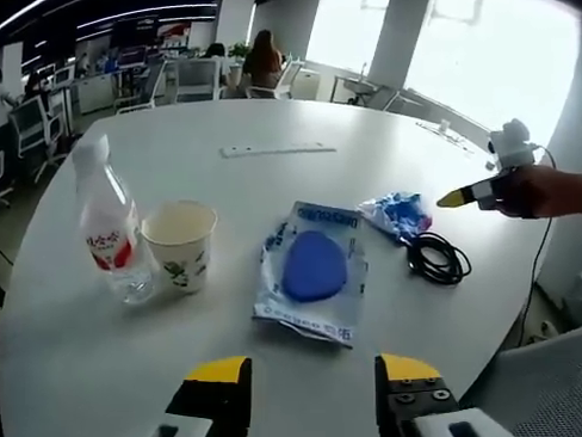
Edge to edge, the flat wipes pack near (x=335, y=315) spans one hundred twenty-three millimetres.
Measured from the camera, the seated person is one thousand nine hundred eleven millimetres away.
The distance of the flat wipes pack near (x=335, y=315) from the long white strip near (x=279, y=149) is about four hundred twenty-eight millimetres.
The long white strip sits five hundred forty-seven millimetres from the camera.
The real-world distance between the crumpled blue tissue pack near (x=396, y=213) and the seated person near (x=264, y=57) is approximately two thousand four hundred thirty-three millimetres.
